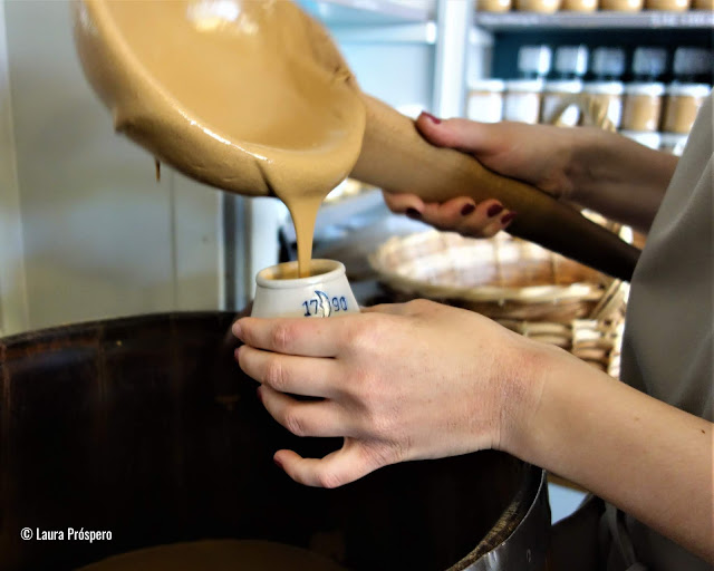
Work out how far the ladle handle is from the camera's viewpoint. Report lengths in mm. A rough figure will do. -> 818 mm
